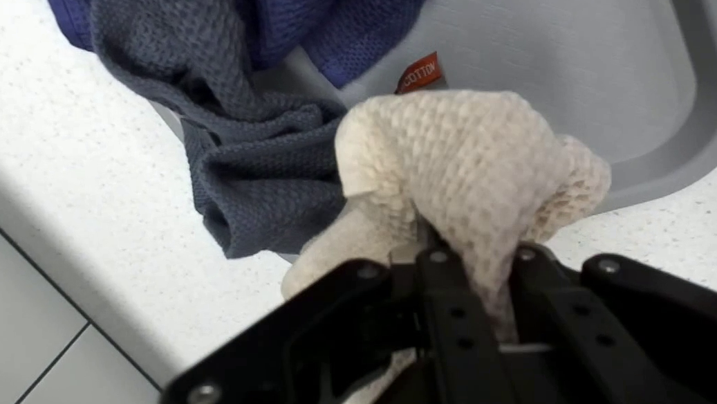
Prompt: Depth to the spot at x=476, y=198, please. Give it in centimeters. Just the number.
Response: 13.6

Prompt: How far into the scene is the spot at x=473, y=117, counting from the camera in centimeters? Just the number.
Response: 14.3

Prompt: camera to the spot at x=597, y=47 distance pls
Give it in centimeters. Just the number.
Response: 24.3

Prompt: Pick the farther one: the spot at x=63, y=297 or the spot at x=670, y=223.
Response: spot at x=63, y=297

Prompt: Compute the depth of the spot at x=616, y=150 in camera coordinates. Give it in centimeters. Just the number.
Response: 27.1

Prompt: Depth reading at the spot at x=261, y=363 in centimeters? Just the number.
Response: 9.2

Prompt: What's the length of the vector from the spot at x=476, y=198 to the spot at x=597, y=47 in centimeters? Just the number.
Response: 15.5

